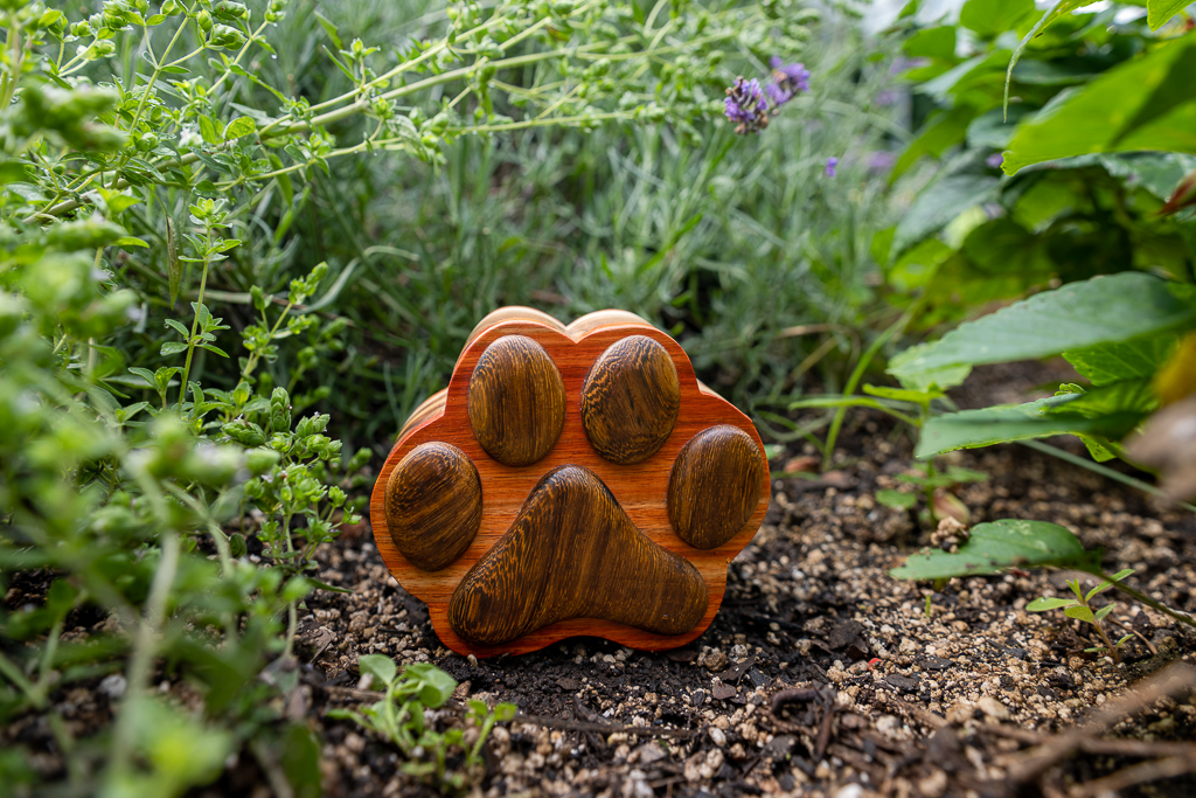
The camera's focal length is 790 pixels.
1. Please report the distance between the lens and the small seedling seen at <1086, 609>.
About 9.9 inches
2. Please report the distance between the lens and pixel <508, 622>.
About 10.3 inches
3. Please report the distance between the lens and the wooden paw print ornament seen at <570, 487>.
About 10.3 inches
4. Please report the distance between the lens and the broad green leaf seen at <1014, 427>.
About 8.1 inches
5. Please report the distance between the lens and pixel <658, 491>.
About 10.7 inches
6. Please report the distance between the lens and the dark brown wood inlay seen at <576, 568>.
About 10.4 inches
